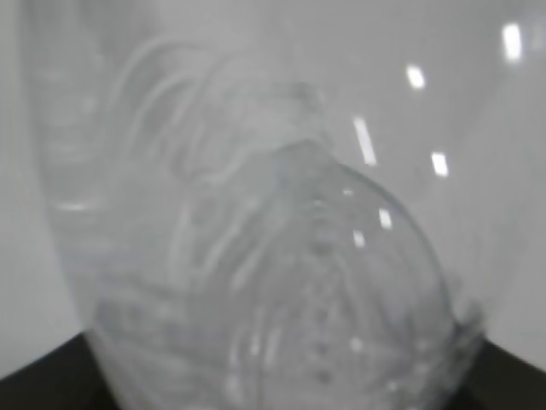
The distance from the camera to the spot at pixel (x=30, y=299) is 291 millimetres.
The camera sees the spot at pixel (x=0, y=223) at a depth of 302 millimetres.
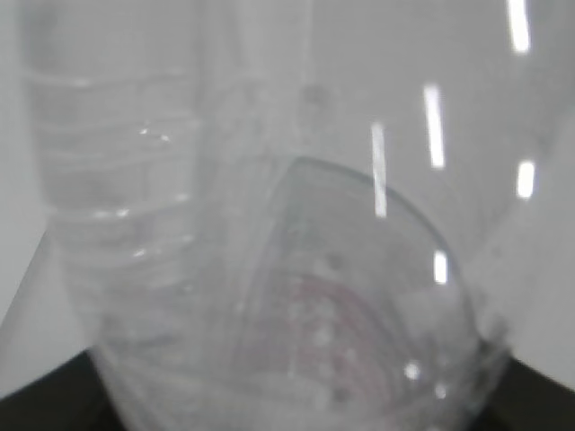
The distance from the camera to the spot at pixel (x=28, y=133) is 456 millimetres.
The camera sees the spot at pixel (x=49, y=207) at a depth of 492 millimetres.
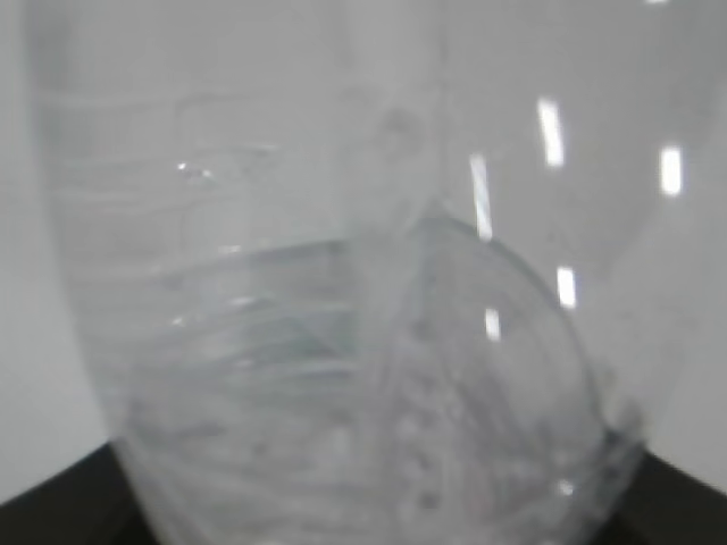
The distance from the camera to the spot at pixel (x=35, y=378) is 402 millimetres.
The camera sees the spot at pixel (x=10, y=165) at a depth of 378 millimetres.
